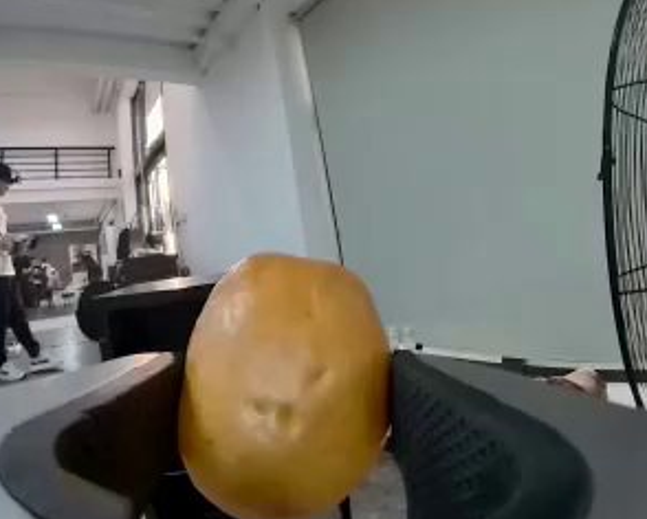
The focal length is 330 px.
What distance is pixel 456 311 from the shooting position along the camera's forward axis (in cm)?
159.6

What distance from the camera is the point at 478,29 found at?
3.878ft

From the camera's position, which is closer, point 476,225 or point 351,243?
point 476,225

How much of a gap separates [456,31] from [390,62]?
388mm

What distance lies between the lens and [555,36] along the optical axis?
980 millimetres

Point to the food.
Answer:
[282, 381]

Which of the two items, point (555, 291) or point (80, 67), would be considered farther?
point (80, 67)

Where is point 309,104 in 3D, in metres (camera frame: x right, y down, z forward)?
(-0.077, -0.992, 1.986)

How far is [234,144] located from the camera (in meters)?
2.40

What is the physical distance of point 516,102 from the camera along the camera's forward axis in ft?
3.86

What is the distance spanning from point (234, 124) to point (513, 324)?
7.308 ft

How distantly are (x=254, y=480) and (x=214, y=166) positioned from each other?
9.547 ft

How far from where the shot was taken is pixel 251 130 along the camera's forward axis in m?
2.18

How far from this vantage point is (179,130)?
10.794 feet

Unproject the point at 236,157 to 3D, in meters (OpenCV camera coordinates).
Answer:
(-0.659, -0.772, 2.392)

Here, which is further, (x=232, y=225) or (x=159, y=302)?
(x=232, y=225)

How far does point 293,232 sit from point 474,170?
3.482 ft

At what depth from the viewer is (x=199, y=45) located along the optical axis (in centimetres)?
247.4
